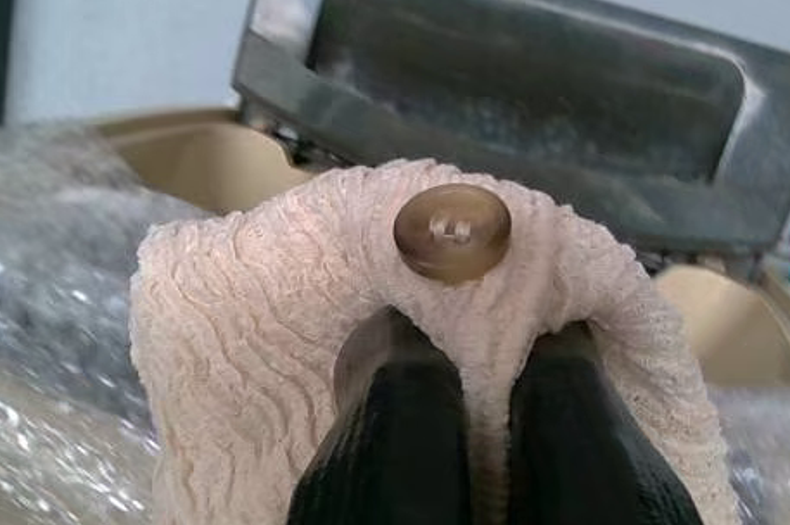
Please work out how wide the large tan button seen at (452, 230) is.
(1) 4.1 centimeters (2) 1.4 centimeters (3) 2.4 centimeters
2
Depth of the large tan button seen at (452, 230) from the viewer?
(1) 14.8 centimeters (2) 8.3 centimeters
2
